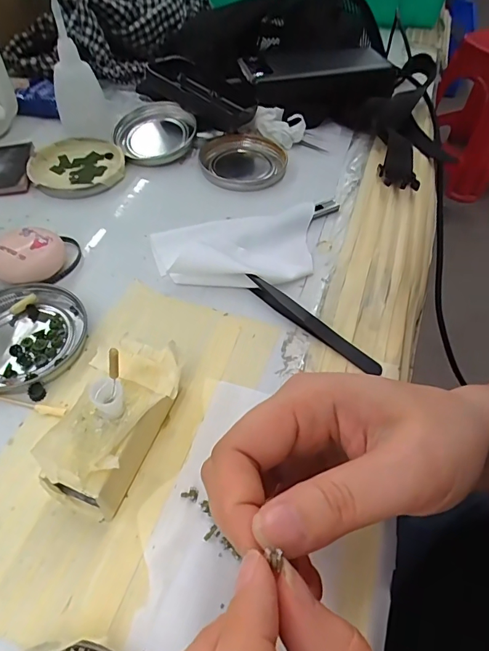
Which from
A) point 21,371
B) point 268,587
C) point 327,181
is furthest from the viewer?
point 327,181

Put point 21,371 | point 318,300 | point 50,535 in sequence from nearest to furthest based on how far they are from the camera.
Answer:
point 50,535, point 21,371, point 318,300

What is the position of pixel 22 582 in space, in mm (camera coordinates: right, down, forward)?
(-98, 113, 190)

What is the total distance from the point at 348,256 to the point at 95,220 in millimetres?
200

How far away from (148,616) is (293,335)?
0.167m

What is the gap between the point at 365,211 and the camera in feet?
1.150

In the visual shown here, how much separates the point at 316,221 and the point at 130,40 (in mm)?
323

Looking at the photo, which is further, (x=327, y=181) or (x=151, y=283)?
(x=327, y=181)

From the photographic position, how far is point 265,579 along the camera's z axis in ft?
0.381

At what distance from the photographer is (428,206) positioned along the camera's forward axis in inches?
14.15

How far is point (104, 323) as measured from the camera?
0.913 feet

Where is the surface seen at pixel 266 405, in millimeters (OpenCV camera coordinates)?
(8, 31, 163)

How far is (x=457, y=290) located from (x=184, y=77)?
59.52 inches

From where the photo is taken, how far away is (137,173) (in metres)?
0.385

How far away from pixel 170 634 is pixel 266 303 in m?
0.189

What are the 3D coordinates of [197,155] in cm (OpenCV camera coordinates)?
(-4.4, -15.8, 39.9)

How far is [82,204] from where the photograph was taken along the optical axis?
354 mm

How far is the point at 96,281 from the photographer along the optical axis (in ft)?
0.991

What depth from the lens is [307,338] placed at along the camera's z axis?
276 millimetres

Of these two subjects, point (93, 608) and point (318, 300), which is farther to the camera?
point (318, 300)

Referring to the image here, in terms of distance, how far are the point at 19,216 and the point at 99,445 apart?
0.235 meters

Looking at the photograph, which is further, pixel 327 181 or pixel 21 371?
pixel 327 181

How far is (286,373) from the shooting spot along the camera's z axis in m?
0.260
